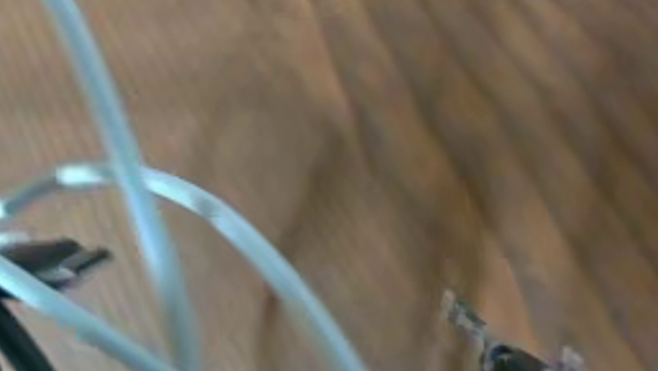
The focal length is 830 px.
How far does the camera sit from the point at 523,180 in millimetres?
238

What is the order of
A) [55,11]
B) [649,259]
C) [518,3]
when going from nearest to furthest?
[649,259]
[518,3]
[55,11]

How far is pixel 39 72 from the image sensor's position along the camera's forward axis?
0.289 m

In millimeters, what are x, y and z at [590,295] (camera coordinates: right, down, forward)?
(62, 27, 225)

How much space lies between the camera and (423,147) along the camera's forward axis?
0.810 ft

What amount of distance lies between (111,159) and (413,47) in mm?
100

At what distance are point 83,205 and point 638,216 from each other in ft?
0.522

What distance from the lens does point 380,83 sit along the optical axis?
25.6 cm

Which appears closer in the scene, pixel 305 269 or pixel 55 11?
pixel 305 269

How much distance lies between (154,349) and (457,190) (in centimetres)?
9.7

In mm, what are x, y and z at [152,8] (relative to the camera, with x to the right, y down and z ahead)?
(-62, -62, 285)

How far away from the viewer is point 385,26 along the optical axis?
0.262m

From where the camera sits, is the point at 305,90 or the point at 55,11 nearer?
the point at 305,90

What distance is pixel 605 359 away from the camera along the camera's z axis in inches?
8.67

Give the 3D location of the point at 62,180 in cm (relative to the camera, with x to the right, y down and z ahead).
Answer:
(-8.9, -0.1, 26.8)

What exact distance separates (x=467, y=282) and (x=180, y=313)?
79 mm

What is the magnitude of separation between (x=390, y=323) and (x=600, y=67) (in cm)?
8.9

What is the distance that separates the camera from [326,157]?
0.828ft

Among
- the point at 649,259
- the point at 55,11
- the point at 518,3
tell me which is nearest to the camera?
the point at 649,259

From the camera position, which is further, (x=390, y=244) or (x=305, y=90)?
(x=305, y=90)

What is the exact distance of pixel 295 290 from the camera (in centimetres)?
24.0

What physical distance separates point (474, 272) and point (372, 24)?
0.268 feet

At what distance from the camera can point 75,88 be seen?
0.282 metres
